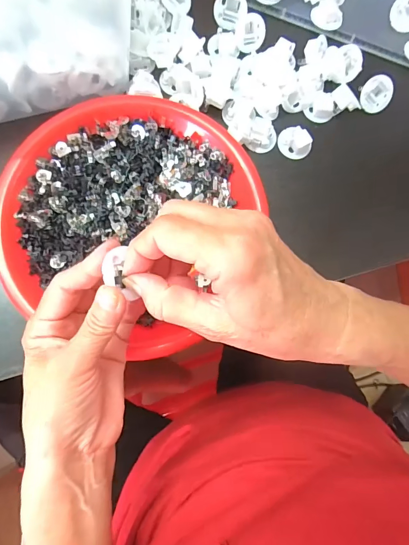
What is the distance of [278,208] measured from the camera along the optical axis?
0.548 metres

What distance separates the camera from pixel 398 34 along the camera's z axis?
375 mm

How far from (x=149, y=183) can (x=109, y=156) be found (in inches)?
1.71

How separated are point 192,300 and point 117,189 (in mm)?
171

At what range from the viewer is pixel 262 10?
37.9 cm

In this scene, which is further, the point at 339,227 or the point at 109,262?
the point at 339,227

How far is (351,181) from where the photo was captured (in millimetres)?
481

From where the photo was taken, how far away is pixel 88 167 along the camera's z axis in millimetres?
318

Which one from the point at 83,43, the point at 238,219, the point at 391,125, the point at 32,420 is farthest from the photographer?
the point at 391,125

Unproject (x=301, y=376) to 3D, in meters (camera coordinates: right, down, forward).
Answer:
(0.146, 0.157, 0.536)

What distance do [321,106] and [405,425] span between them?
581mm

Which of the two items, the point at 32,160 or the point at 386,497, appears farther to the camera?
the point at 32,160

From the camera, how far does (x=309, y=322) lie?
0.189 meters

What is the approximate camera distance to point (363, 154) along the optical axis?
461 millimetres

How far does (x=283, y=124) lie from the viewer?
0.364 m

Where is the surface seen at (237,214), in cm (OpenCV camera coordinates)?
(1.7, -3.1, 18.6)

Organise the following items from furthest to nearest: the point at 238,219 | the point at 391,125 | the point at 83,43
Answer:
1. the point at 391,125
2. the point at 83,43
3. the point at 238,219

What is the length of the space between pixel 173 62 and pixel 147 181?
0.417 ft

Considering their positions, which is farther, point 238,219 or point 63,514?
point 63,514

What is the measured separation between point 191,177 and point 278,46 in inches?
6.53

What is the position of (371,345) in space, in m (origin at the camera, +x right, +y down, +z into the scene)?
(0.096, 0.042, 0.204)

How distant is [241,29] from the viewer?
1.170 feet

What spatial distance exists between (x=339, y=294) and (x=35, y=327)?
7.38 inches
